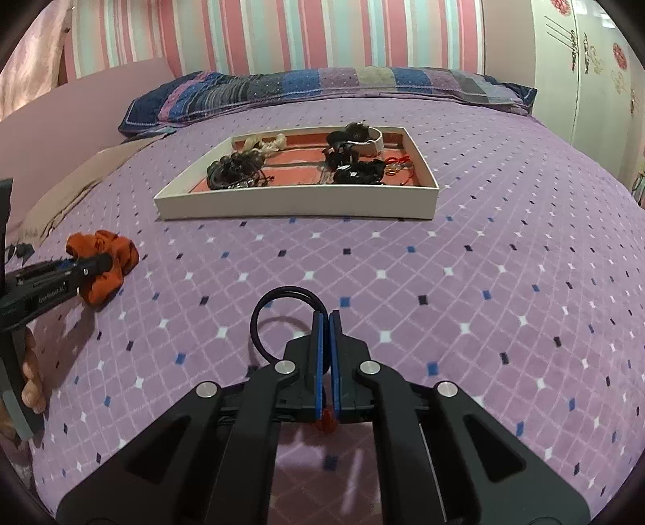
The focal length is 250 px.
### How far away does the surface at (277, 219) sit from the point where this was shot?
9.8in

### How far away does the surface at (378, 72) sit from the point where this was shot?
33.1in

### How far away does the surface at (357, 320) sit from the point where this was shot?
6.1in

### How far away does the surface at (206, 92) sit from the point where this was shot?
37.6in

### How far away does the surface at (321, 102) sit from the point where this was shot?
32.3in

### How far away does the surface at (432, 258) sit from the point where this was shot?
7.4in

